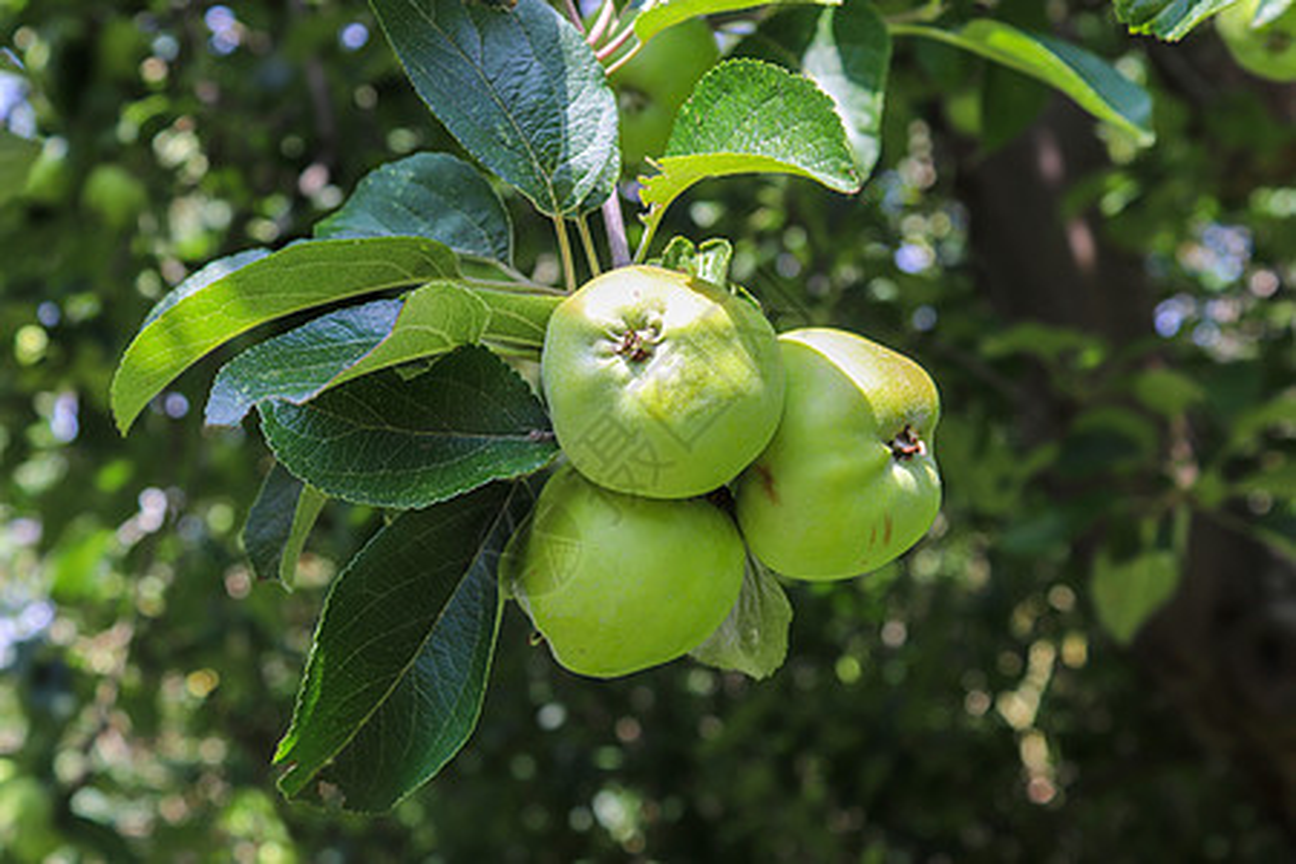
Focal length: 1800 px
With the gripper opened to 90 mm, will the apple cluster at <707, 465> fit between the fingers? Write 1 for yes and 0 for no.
0
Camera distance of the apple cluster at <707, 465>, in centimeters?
45.3 cm
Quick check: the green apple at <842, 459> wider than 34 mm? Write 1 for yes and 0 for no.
1
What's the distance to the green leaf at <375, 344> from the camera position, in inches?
18.4 in
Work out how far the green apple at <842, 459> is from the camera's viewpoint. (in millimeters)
468 mm
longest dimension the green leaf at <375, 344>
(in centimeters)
9.3 cm
